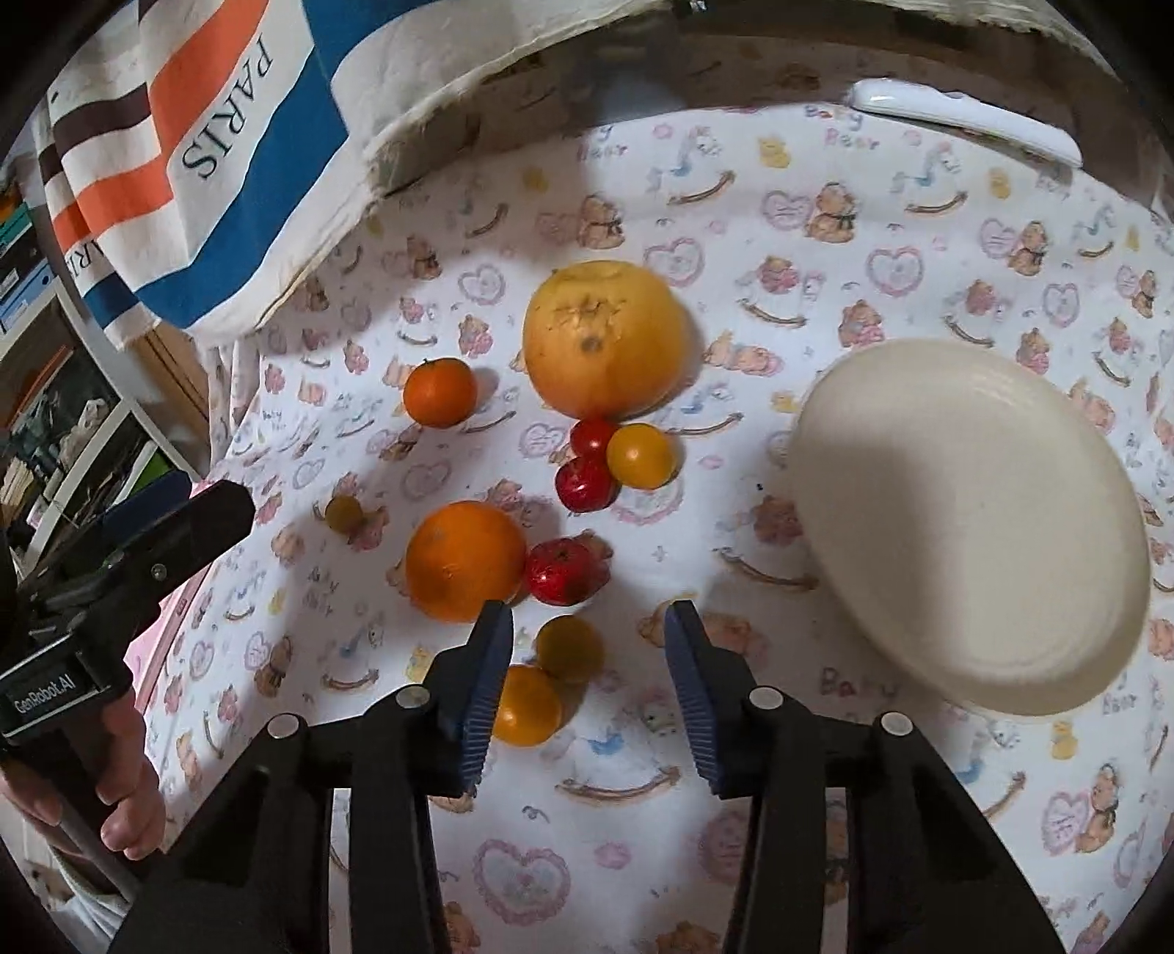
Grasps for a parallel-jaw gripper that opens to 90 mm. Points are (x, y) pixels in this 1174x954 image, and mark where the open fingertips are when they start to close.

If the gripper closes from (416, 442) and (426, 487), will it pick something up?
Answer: No

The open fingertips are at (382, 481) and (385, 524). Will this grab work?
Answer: No

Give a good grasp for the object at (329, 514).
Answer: [[309, 552], [394, 491]]

